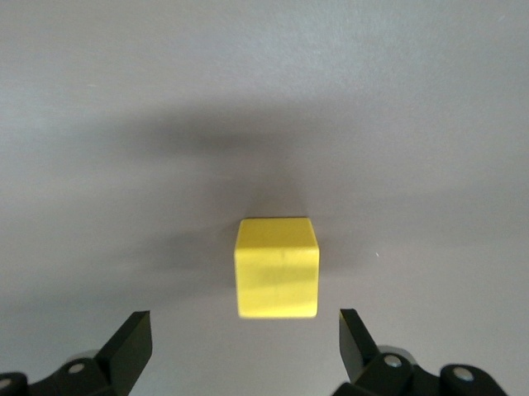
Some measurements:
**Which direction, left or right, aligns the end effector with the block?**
right

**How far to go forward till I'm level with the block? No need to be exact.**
3 cm

